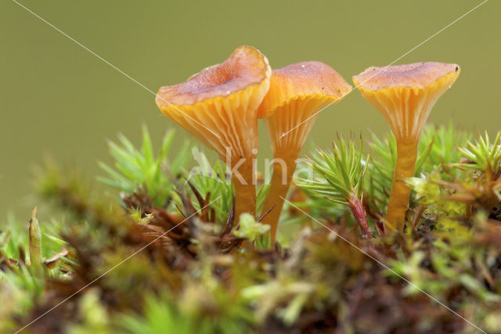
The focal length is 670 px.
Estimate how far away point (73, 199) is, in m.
0.082
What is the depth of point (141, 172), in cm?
12.9
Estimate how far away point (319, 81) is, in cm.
10.7
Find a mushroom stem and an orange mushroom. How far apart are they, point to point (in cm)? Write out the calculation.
Mushroom stem: at (278, 190), depth ≈ 11.2 cm
Orange mushroom: at (294, 121), depth ≈ 11.4 cm
Offset in the image plane ≈ 1.2 cm
Depth offset = 11.4 - 11.2 = 0.2 cm
Distance = √(offset in the image plane² + depth offset²) = √(1.2² + 0.2²) = 1.2 cm
